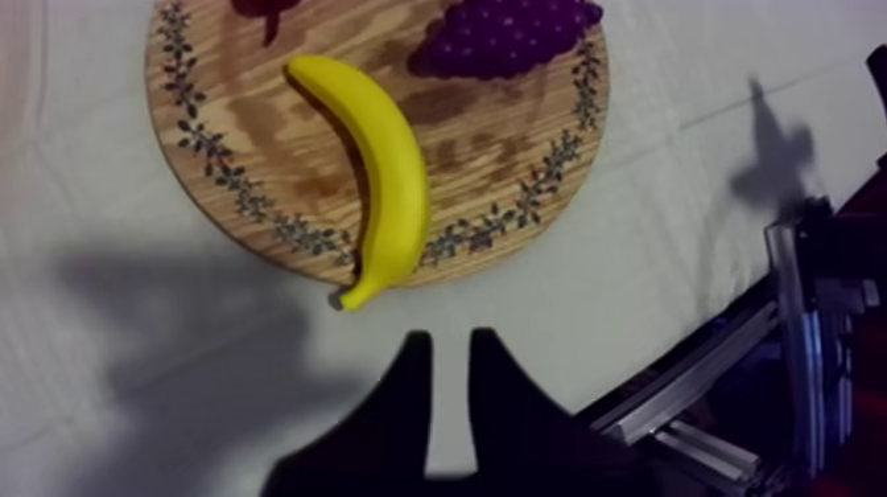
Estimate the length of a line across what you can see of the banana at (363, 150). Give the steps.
True span ≈ 13.8 cm
Edges: (344, 64), (394, 283)
Apparent span = √((394 - 344)² + (283 - 64)²) = 225 px
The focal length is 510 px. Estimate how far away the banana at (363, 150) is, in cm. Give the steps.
Distance from the camera = focal length · true span / apparent span = 510 · 13.8 / 225 = 31.3 cm
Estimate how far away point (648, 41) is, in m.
0.41
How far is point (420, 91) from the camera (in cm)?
34.1
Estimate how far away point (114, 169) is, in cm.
27.8
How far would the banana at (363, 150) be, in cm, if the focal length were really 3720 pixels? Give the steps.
Distance from the camera = focal length · true span / apparent span = 3720 · 13.8 / 225 = 228.2 cm
